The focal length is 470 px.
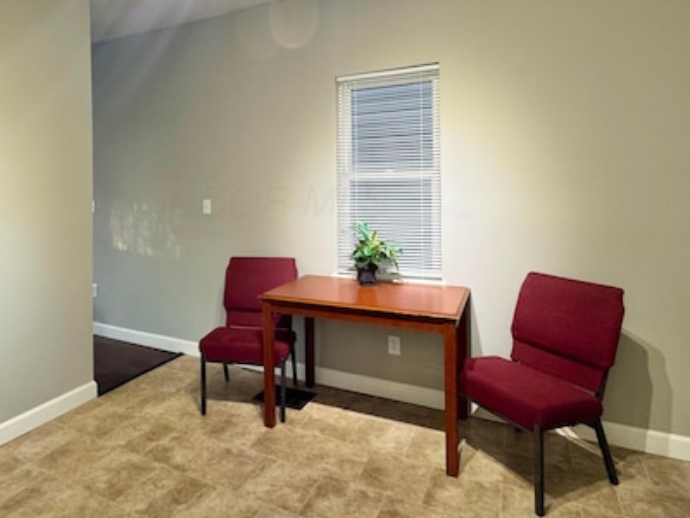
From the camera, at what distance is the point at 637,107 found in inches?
98.6

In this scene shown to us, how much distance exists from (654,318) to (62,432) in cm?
312

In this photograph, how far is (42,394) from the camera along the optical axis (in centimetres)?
262

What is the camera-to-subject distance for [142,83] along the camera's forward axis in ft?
11.8

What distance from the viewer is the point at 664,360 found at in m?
2.64

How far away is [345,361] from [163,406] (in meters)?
1.19

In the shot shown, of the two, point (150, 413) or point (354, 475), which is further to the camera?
point (150, 413)

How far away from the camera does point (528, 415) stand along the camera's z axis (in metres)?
2.15

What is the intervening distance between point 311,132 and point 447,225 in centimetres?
108

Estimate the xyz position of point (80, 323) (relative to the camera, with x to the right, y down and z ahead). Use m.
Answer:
(-1.66, 0.40, 2.83)

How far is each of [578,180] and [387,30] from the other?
1395mm

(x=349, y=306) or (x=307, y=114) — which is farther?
(x=307, y=114)

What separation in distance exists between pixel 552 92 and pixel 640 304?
3.80 ft

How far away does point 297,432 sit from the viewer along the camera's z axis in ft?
8.87

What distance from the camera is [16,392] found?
97.2 inches

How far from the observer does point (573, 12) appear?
253cm

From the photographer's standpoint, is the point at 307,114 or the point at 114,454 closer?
the point at 114,454

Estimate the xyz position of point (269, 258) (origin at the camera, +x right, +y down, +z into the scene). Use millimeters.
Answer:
(-547, -18, 3322)

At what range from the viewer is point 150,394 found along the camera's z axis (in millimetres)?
3040

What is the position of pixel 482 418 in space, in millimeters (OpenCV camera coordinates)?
(743, 878, 2967)

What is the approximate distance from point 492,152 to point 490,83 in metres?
0.39
